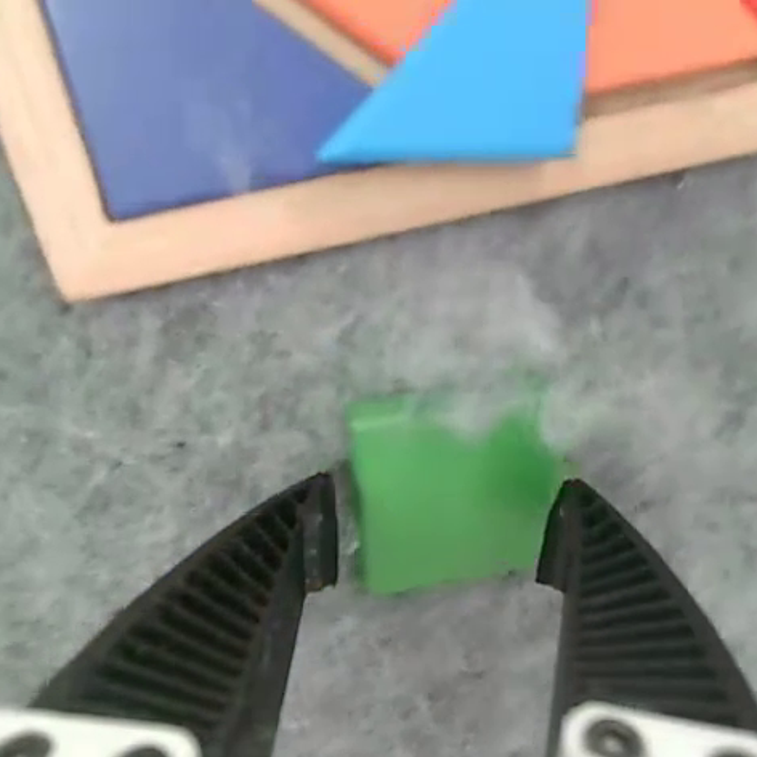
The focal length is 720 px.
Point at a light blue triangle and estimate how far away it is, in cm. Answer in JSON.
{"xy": [485, 82], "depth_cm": 9.3}
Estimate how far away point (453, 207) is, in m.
0.11
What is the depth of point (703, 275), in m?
0.12
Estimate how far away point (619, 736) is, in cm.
7.4
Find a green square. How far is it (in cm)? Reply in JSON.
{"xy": [448, 489], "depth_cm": 12.3}
